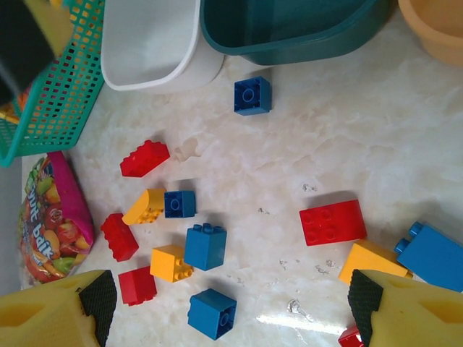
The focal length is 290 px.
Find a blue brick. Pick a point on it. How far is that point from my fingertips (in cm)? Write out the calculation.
Where the fingertips would meet: pixel (233, 284), depth ≈ 9.3 cm
Blue brick: pixel (211, 314), depth ≈ 28.7 cm
Forward = object depth - fingertip depth = 28.7 - 9.3 = 19.4 cm
Right of the fingertips ≈ -2.1 cm
Down from the fingertips ≈ 10.4 cm
Distance = √(forward² + right² + down²) = √(19.4² + (-2.1)² + 10.4²) = 22.1 cm
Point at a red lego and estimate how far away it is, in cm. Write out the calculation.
Position in the image: (336, 222)
Edges: (303, 229), (361, 218)
Size in pixels = √((361 - 303)² + (229 - 218)²) = 59 px
Actual size ≈ 4.9 cm
Depth = focal length · actual size / size in pixels = 290 · 4.9 / 59 = 24.1 cm
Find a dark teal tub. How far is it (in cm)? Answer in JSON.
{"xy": [269, 32], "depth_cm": 29.6}
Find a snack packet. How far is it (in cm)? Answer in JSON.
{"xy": [55, 230], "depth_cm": 44.1}
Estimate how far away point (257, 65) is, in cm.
30.5
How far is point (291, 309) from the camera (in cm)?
27.3
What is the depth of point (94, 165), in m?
0.477
